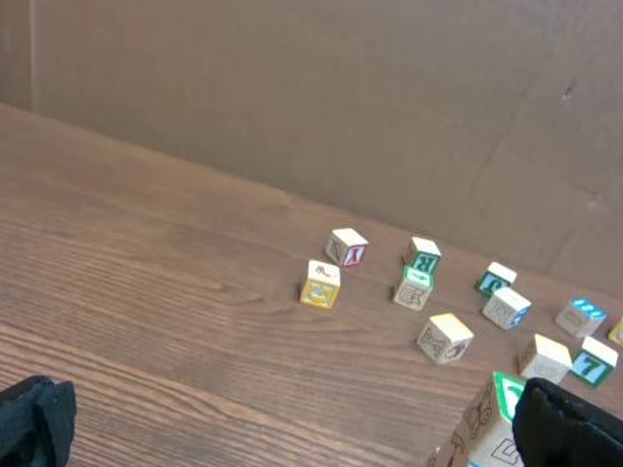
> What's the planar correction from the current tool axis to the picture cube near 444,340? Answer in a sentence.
In the tool frame, pointing the fingers straight at the picture cube near 444,340 calls for a shift of 14.4 cm right and 16.8 cm down.
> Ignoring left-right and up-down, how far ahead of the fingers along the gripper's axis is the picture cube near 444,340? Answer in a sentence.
Along the tool axis, the picture cube near 444,340 sits beyond the tool tip by 23.6 cm.
